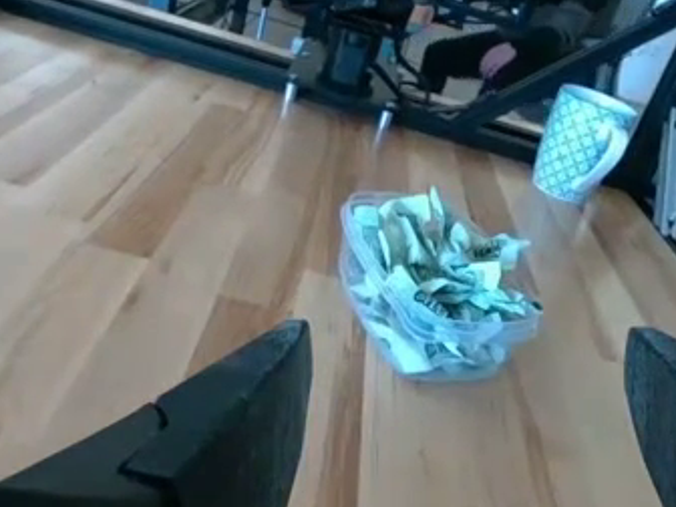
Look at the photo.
Query: Between the spot at <178, 95> and the spot at <117, 459>, what's closest to the camera?
Result: The spot at <117, 459> is closest.
Query: farther from camera: the spot at <489, 1> or the spot at <660, 7>?
Result: The spot at <660, 7> sits farther back.
Query: does the spot at <226, 449> sit closer to the lens than the spot at <666, 186> does
Result: yes
Query: I need the actual distance from the spot at <226, 449> to the spot at <666, 186>, not the on-screen one. (Unit: cm)
Result: It comes to 72.9 cm.
